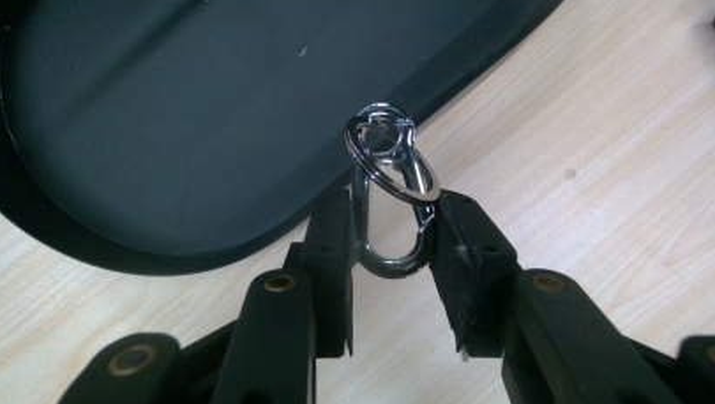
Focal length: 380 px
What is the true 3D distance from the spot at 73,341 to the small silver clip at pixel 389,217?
0.164 m.
